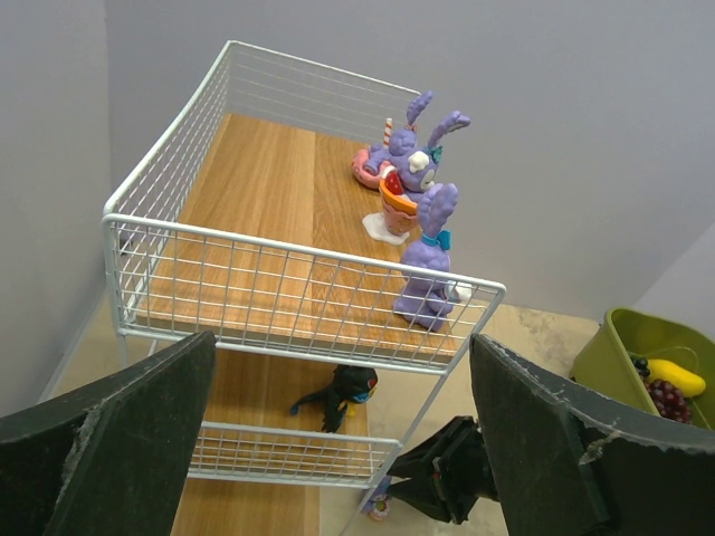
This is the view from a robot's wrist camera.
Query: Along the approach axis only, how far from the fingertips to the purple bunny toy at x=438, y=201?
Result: About 11.4 centimetres along the axis.
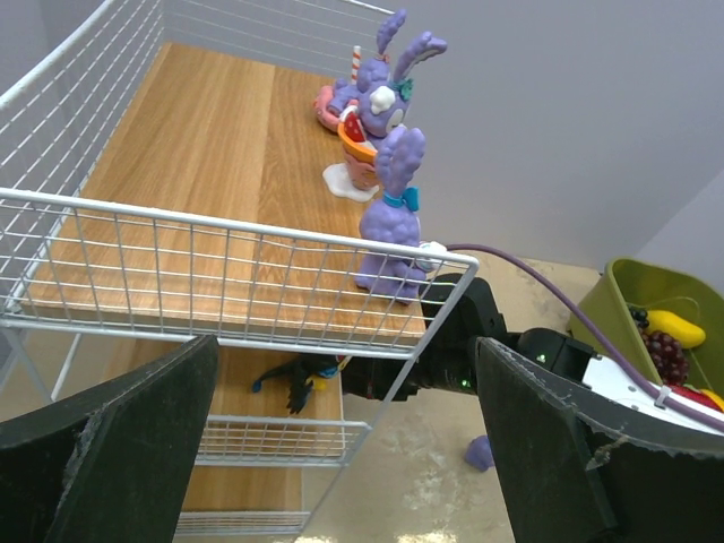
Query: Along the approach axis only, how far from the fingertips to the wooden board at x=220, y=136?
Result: About 19.7 centimetres along the axis.
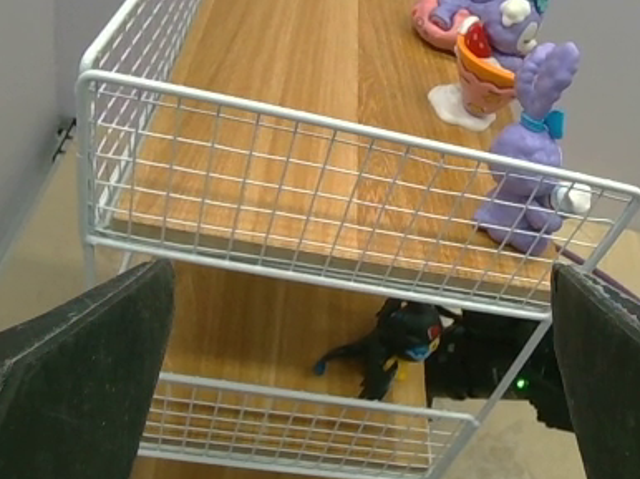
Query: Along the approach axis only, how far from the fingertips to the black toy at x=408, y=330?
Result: About 10.6 centimetres along the axis.
